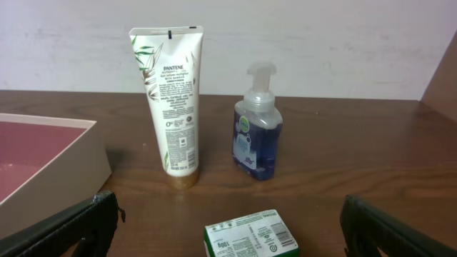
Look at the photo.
the Pantene tube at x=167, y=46 depth along approach from fingertips: 18.4 cm
finger alignment to the Pantene tube: 6.3 cm left, then 4.7 cm up
tool tip to the bottle at x=258, y=123 along axis: 20.8 cm
range to the box at x=56, y=171 from gripper tips: 22.7 cm
